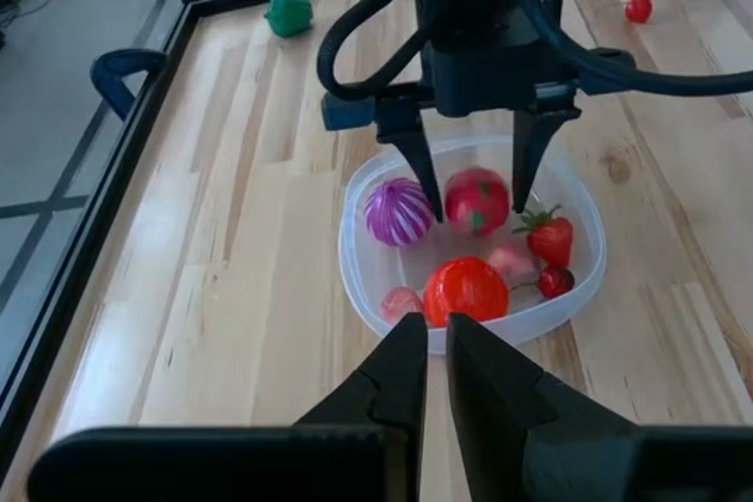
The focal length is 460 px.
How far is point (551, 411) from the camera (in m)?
0.062
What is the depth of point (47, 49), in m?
2.787
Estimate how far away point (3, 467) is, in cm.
31.5
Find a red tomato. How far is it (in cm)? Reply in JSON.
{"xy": [465, 288], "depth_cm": 29.3}
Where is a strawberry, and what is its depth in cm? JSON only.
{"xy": [549, 231], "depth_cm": 31.5}
